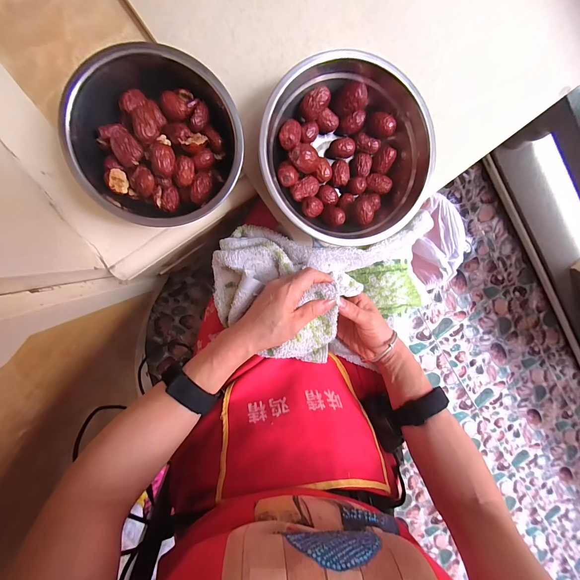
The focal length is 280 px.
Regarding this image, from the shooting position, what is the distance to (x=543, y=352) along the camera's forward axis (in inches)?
37.99

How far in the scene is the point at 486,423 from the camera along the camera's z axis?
0.959 metres

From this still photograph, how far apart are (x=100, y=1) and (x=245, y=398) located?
0.478 m

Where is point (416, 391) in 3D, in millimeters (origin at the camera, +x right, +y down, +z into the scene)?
(155, 124, 343)

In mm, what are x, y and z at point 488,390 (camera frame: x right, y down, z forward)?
(668, 337, 943)

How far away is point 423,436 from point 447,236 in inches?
17.76

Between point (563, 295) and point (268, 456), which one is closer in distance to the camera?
point (268, 456)

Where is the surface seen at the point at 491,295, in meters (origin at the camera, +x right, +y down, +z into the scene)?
(0.641, 0.017, 0.892)

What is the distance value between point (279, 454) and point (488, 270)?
0.894 meters

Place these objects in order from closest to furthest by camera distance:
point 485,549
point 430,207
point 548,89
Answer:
point 485,549 < point 548,89 < point 430,207

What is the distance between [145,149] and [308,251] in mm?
205

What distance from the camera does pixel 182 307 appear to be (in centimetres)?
74.5

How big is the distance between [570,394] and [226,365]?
133.0 cm

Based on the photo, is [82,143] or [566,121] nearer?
[82,143]

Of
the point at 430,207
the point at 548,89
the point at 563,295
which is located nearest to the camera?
the point at 548,89

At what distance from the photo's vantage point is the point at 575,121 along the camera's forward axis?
624mm

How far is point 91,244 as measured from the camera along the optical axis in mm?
333

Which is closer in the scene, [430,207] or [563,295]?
[430,207]

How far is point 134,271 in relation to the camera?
35.4 cm

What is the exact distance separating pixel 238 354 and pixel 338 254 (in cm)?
16.9

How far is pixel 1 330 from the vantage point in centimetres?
20.5

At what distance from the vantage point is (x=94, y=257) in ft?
1.064

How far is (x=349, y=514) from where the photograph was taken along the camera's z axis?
0.254m
